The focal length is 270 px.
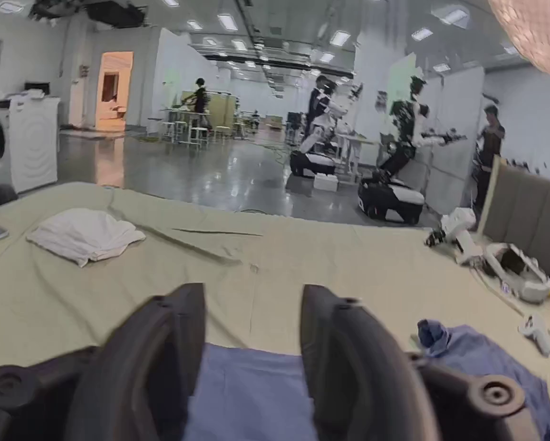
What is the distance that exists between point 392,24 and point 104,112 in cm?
757.7

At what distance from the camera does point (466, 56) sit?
5.340 meters

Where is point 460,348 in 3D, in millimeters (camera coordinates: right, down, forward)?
(356, 262, 412)

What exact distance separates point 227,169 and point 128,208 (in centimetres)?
302.6

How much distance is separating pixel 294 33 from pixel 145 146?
5187 millimetres

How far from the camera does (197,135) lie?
5.224m

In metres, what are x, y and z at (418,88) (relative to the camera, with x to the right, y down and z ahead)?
(1.518, -1.288, 2.305)

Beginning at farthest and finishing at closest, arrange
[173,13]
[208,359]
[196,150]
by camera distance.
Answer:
[173,13] → [196,150] → [208,359]

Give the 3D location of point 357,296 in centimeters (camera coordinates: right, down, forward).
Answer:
(19.0, 17.8, 59.6)

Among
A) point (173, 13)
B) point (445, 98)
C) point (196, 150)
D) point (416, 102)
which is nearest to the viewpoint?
point (416, 102)

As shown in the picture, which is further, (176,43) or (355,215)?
(176,43)

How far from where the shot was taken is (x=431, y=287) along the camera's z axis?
0.653 meters

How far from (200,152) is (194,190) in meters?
2.245

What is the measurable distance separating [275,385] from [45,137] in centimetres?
260.3

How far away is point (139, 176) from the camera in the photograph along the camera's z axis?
2.857 m

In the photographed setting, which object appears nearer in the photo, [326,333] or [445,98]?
[326,333]

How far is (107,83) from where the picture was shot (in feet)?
18.223

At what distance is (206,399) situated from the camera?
11.95 inches

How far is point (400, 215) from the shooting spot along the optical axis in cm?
257.5

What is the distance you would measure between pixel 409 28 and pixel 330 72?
244.4cm

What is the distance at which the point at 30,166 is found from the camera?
5.406 ft

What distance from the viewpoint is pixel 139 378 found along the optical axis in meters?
0.057

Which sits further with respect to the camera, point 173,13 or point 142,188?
point 173,13
